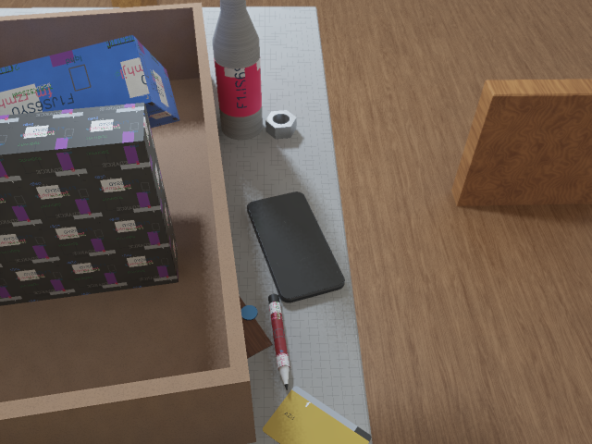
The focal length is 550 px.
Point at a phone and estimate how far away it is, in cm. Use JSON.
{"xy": [294, 247], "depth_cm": 64.1}
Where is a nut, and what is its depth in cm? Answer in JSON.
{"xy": [280, 124], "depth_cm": 77.5}
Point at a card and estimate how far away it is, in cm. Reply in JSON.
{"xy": [311, 423], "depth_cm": 50.9}
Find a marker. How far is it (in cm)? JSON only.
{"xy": [279, 338], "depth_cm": 55.6}
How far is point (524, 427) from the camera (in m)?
1.353
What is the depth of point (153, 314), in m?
0.583
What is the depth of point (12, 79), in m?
0.520
